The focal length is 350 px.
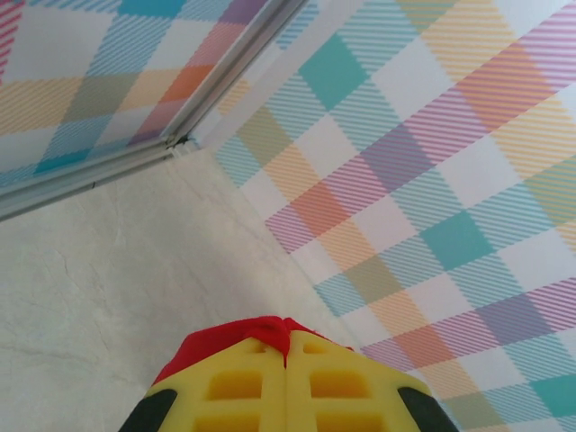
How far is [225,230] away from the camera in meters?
0.655

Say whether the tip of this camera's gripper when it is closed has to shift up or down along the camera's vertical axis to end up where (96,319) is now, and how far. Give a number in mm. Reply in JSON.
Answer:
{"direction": "down", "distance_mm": 91}

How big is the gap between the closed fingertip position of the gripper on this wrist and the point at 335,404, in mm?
35

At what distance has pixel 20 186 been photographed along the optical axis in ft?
1.532

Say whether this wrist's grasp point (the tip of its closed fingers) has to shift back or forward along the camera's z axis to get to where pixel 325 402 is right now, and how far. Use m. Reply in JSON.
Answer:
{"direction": "back", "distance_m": 0.033}

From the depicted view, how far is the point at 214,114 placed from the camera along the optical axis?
2.277ft

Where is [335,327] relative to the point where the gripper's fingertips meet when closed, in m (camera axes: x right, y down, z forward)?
(0.109, 0.196, 0.649)

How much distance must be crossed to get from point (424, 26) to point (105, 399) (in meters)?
0.628

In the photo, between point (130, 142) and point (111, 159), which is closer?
point (111, 159)

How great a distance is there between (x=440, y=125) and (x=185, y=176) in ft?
1.443

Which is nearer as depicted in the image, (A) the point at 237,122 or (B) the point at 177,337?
(B) the point at 177,337

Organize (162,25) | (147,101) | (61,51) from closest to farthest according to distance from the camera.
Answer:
(61,51), (162,25), (147,101)

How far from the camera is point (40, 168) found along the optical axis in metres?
0.502

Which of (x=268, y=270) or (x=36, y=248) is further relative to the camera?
(x=268, y=270)

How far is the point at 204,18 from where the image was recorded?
0.451m

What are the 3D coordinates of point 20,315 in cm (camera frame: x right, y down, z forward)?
(-28.4, 10.6, 37.8)

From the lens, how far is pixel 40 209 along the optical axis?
0.443 metres

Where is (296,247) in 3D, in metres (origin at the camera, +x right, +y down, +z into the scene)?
(0.029, 0.062, 0.740)

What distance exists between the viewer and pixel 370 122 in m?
0.577

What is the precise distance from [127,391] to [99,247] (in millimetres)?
187

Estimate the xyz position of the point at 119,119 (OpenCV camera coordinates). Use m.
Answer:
(-0.249, -0.149, 0.535)

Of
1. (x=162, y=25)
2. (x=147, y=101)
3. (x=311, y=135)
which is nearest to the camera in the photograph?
(x=162, y=25)

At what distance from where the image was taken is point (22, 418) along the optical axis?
1.120 ft

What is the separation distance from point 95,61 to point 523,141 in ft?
1.841

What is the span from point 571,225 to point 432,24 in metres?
0.355

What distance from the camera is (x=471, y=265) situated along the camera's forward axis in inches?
23.62

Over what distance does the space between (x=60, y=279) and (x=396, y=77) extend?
53.7 centimetres
